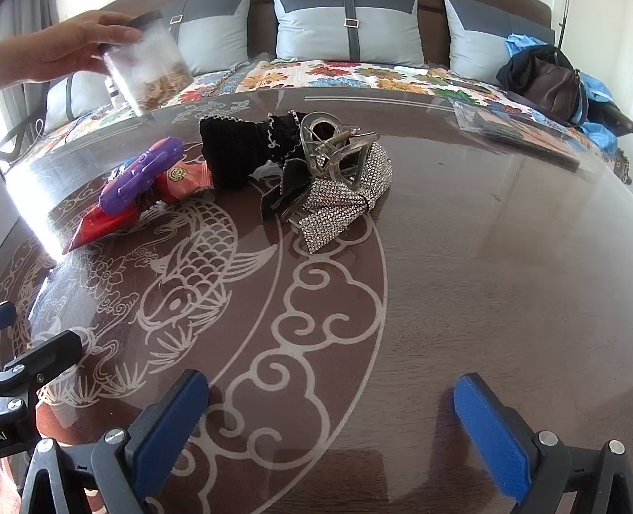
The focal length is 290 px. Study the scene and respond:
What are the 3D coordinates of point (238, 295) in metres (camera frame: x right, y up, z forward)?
(-0.039, -0.018, 0.139)

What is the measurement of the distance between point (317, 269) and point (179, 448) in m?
0.105

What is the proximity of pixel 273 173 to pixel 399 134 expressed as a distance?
0.137 metres

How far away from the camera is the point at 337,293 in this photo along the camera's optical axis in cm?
13.9

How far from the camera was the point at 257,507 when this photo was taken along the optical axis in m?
0.075

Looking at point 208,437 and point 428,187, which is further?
point 428,187

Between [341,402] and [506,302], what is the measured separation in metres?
0.102

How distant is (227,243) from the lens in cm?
16.4

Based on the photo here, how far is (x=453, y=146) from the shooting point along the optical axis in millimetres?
250

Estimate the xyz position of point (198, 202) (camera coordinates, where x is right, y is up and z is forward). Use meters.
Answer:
(-0.084, 0.040, 0.194)

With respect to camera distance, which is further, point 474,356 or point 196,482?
point 474,356

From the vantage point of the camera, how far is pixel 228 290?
0.141 metres

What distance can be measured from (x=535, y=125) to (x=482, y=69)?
0.770 m

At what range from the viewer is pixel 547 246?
0.524 ft

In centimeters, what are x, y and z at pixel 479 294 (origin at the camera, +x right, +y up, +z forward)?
(8.5, -1.8, 13.5)

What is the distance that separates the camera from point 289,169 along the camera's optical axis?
15.6 centimetres

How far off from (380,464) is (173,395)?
79 millimetres

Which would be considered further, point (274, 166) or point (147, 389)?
point (274, 166)

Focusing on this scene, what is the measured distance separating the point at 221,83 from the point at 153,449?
35.07 inches

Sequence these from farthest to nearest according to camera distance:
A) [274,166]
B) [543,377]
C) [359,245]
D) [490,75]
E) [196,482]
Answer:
[490,75], [274,166], [359,245], [543,377], [196,482]

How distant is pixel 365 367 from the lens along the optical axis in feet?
0.371

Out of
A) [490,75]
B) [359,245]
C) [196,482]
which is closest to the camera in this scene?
[196,482]

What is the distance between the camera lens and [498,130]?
0.899ft
